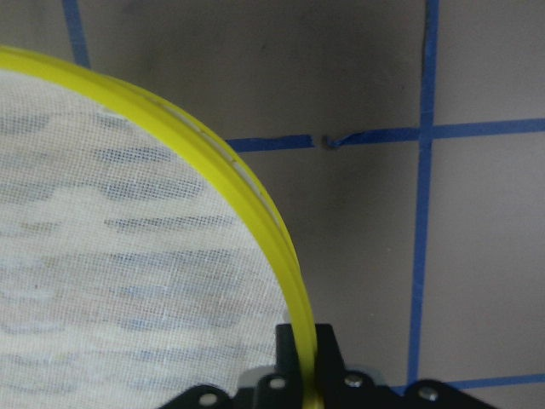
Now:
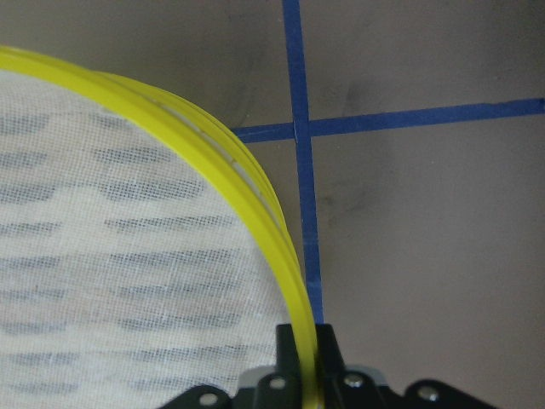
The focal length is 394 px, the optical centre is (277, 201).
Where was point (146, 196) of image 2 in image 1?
moved
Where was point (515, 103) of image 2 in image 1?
[286, 138]
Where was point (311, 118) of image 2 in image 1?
hidden
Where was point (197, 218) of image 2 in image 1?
moved
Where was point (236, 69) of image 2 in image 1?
hidden
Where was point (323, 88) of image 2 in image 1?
hidden
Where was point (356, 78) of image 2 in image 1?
hidden
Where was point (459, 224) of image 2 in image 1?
hidden
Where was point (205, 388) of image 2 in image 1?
on the gripper
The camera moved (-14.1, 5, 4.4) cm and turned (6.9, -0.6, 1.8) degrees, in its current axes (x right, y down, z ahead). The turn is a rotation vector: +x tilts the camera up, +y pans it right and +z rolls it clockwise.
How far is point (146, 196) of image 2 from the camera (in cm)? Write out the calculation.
Match in image 1: it moved, so can't triangulate
Estimated depth ≈ 14.9 cm
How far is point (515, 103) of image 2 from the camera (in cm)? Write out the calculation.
Match in image 1: (286, 138)
Lens distortion: small
With the camera's turn undone = (286, 138) rotated by (-6.9, 0.6, -1.8) degrees = (289, 186)
Disparity in x = 289 - 515 = -226 px
Pixels from centre = 289 - 277 = 12 px
Depth = (focal length · move right - pixels from centre · move ahead) / disparity = (394 · (-14.1) - 12 · 4.4) / (-226) = (-5555.4 - 52.8) / (-226) = -5608.2 / (-226) = 24.8 cm
